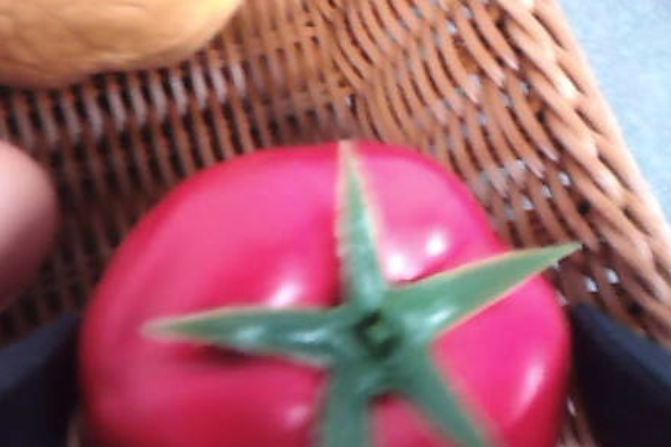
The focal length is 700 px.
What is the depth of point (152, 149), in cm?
17.9
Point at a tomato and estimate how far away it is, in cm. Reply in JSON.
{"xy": [320, 350], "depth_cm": 9.5}
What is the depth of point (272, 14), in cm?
19.4
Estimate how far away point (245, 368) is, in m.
0.096
